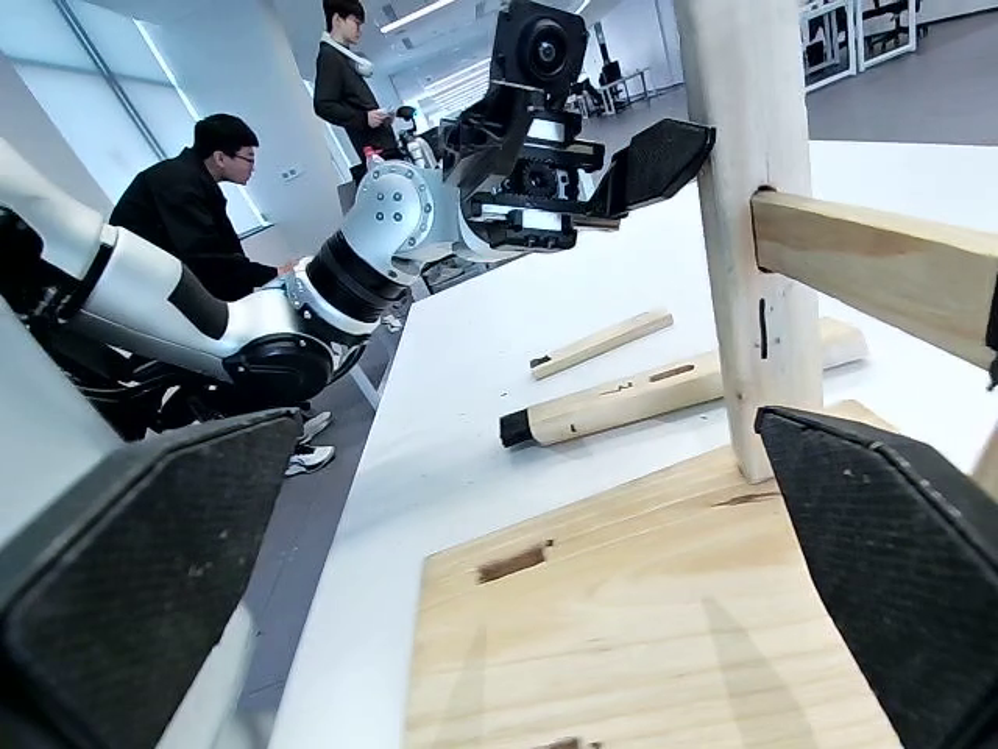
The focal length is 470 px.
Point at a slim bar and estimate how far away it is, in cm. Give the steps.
Position in the image: (601, 342)
Opposite edges: (532, 371), (670, 313)
Apparent span = sqrt((670 - 532)^2 + (371 - 313)^2) = 150 px
Actual span: about 13.3 cm
Distance from the camera = focal length * actual span / apparent span = 470 * 13.3 / 150 = 41.7 cm
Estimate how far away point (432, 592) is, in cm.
26.3
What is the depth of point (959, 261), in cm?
10.6
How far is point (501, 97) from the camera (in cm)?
21.4
